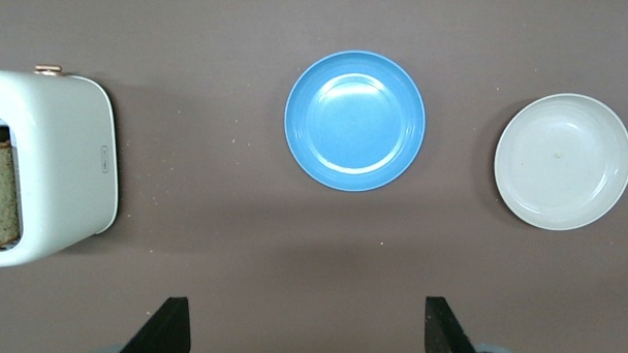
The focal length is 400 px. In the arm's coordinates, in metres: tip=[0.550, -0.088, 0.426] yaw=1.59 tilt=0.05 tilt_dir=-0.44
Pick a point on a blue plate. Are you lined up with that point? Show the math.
Blue plate: pixel (354, 113)
Spot straight below the gripper: (333, 158)
Offset right in the image ≈ 0.032 m
Offset up in the image ≈ 0.065 m
Image right, in the arm's axes = (cos(yaw), sin(yaw)) = (cos(1.59), sin(1.59)) = (-0.019, 1.000)
Image up, in the arm's axes = (-sin(yaw), cos(yaw)) = (-1.000, -0.019)
Move = offset right × image right + offset up × image up = 0.032 × (-0.019, 1.000) + 0.065 × (-1.000, -0.019) = (-0.066, 0.031) m
New position = tip + move = (0.550, -0.088) + (-0.066, 0.031) = (0.484, -0.057) m
Distance to move = √((-0.066)² + 0.031²) = 0.073 m
Lined up (within 0.02 m)? 0.073 ≥ 0.02, so no
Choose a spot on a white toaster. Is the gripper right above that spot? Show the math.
White toaster: pixel (56, 114)
Spot straight below the gripper: (333, 158)
Offset right in the image ≈ -0.320 m
Offset up in the image ≈ 0.074 m
Image right, in the arm's axes = (cos(yaw), sin(yaw)) = (cos(1.59), sin(1.59)) = (-0.019, 1.000)
Image up, in the arm's axes = (-sin(yaw), cos(yaw)) = (-1.000, -0.019)
Move = offset right × image right + offset up × image up = -0.320 × (-0.019, 1.000) + 0.074 × (-1.000, -0.019) = (-0.068, -0.321) m
New position = tip + move = (0.550, -0.088) + (-0.068, -0.321) = (0.482, -0.409) m
Distance to move = √((-0.068)² + (-0.321)²) = 0.328 m
Lined up (within 0.02 m)? 0.328 ≥ 0.02, so no
